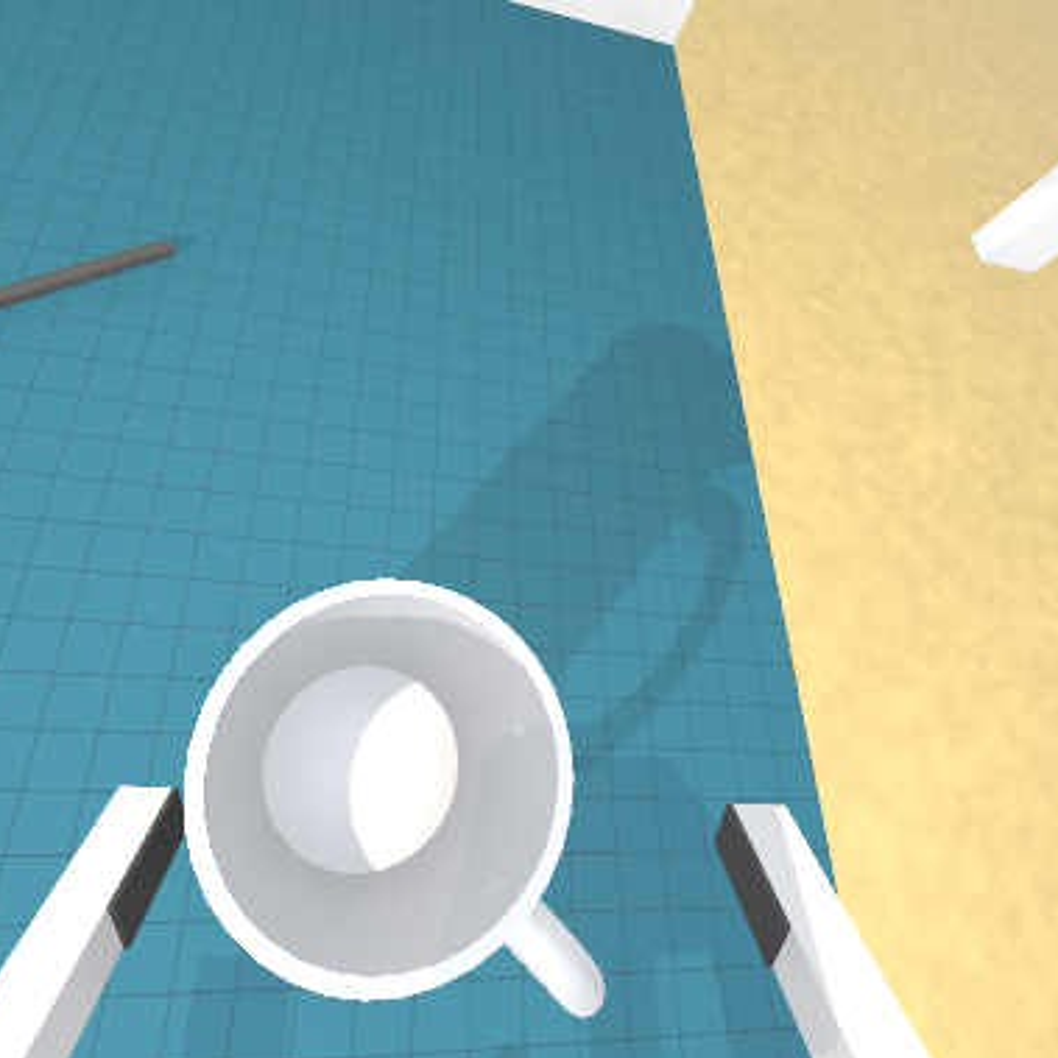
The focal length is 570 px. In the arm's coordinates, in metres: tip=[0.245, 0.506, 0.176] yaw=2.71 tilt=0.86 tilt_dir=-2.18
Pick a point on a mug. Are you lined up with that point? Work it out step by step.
Mug: at (386, 796)
Where the gripper would land if lowered vertically: (404, 794)
Gap right in the image: about -0.005 m
Gap up in the image: about -0.001 m
Image right, in the arm's axes = (cos(yaw), sin(yaw)) = (cos(2.71), sin(2.71)) = (-0.908, 0.418)
Image up, in the arm's axes = (-sin(yaw), cos(yaw)) = (-0.418, -0.908)
Move = gap right * image right + gap up * image up = -0.005 * (-0.908, 0.418) + (-0.001) * (-0.418, -0.908) = (0.005, -0.001) m
Target = tip + move = (0.245, 0.506) + (0.005, -0.001) = (0.250, 0.505) m
Distance to move = sqrt(0.005^2 + (-0.001)^2) = 0.005 m
Lined up (within 0.02 m)? 0.005 < 0.02, so yes
